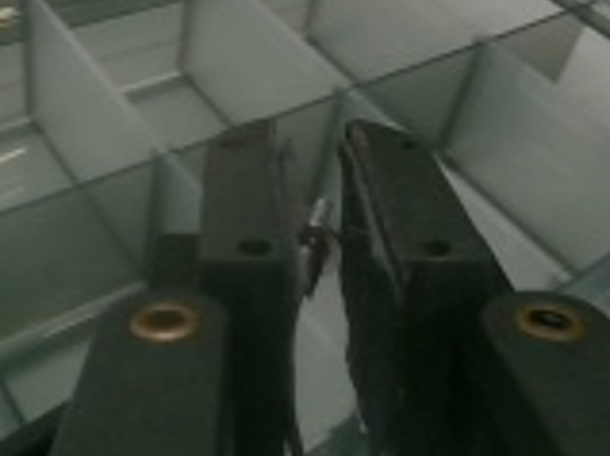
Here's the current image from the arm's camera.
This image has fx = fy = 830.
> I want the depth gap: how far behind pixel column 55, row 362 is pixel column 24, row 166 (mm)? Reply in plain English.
32 mm, approximately.
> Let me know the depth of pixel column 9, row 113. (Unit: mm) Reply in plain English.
Maybe 206 mm.
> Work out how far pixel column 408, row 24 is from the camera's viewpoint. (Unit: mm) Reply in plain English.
229 mm or so.
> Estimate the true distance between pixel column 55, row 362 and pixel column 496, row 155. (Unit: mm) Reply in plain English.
About 123 mm apart.
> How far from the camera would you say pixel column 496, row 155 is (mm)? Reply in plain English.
The depth is 222 mm.
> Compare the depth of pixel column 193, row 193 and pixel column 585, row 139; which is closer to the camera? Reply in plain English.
Going with pixel column 193, row 193.
